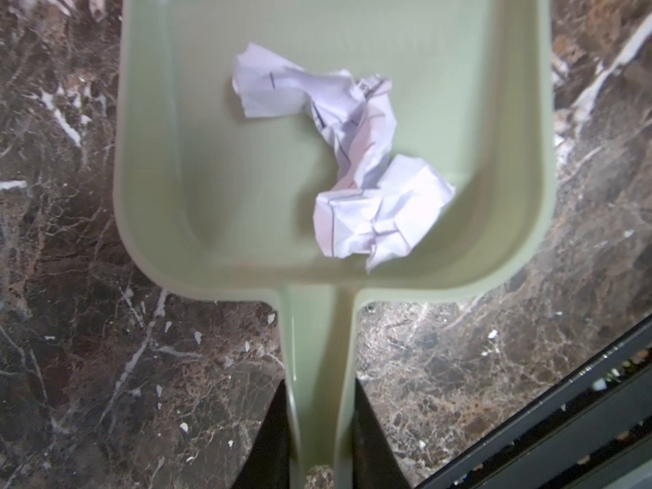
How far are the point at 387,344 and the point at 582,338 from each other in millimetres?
101

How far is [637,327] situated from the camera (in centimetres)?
14.5

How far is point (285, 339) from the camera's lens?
75 millimetres

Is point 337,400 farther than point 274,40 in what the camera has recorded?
No

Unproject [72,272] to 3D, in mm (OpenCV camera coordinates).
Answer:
(-183, 19, 194)

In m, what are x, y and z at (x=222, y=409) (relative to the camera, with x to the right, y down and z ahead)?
(-0.073, 0.108, 0.194)

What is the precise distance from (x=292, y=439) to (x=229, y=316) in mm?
122

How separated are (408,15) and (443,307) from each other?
131mm

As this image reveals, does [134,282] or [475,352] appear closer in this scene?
[475,352]

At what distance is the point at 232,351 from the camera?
7.27 inches

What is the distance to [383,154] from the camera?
9.3 cm

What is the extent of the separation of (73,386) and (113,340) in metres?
0.06

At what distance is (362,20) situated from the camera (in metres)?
0.10

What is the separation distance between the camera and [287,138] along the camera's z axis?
0.340 ft

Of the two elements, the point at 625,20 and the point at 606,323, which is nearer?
the point at 625,20

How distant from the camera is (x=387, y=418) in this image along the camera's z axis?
0.576ft

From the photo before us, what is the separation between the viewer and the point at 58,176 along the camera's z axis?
0.18 metres
